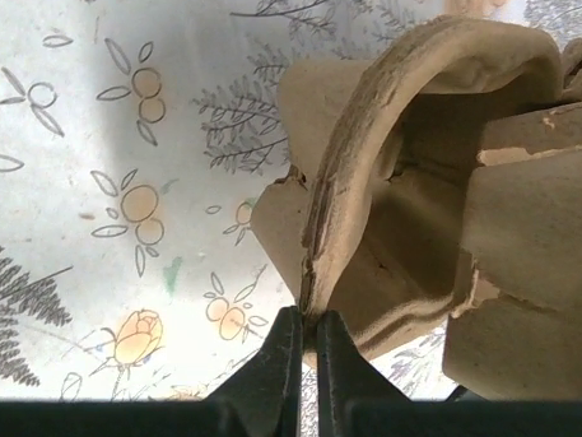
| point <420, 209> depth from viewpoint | 7 inches |
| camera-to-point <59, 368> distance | 6 inches |
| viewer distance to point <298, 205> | 7 inches |
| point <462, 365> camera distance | 5 inches |
